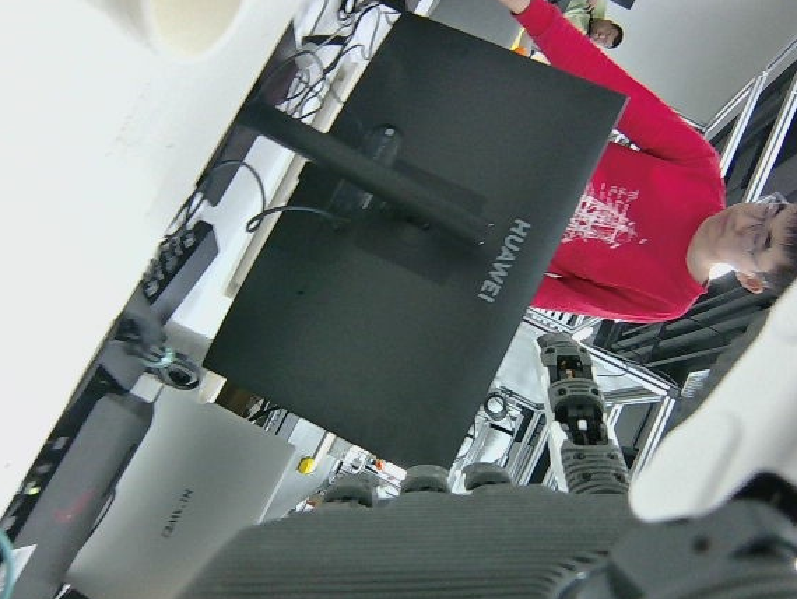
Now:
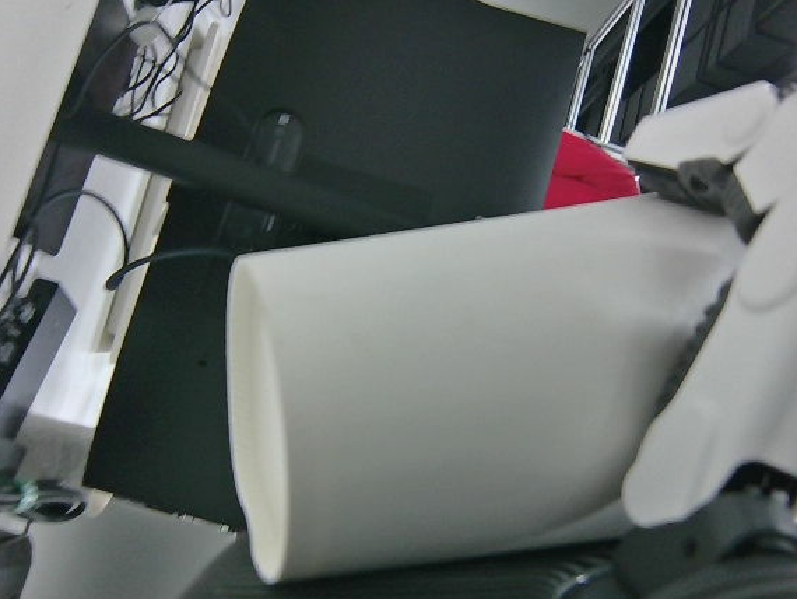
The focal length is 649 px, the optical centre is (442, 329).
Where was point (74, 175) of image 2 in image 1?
[240, 151]
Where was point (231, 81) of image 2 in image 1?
[358, 100]
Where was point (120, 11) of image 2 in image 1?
[292, 45]
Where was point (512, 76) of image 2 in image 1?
[565, 122]
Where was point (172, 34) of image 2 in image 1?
[324, 65]
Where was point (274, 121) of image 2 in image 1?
[382, 132]
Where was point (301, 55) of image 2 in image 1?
[411, 88]
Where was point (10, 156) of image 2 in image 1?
[217, 117]
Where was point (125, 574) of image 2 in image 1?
[210, 460]
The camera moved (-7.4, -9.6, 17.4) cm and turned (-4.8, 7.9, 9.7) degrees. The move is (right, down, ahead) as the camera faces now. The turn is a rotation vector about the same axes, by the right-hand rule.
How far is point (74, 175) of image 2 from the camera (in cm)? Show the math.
Same point in image 1: (240, 151)
Lens distortion: small
Corrected for the turn = (240, 151) rotated by (4.8, -7.9, -9.7) degrees = (95, 127)
Shift in y = 127 - 175 = -48 px
Pixels from centre = 127 - 329 = -202 px
Depth = (focal length × move down - pixels from centre × move ahead) / shift = (649 × (-9.6) - (-202) × 17.4) / (-48) = (-6230.4 - (-3514.8)) / (-48) = -2715.6 / (-48) = 56.6 cm
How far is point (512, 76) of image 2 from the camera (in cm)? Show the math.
Same point in image 1: (565, 122)
Lens distortion: small
Corrected for the turn = (565, 122) rotated by (4.8, -7.9, -9.7) degrees = (435, 53)
Shift in x = 435 - 512 = -77 px
Pixels from centre = 435 - 442 = -7 px
Depth = (focal length × move right - pixels from centre × move ahead) / shift = (649 × (-7.4) - (-7) × 17.4) / (-77) = (-4802.6 - (-121.8)) / (-77) = -4680.8 / (-77) = 60.8 cm
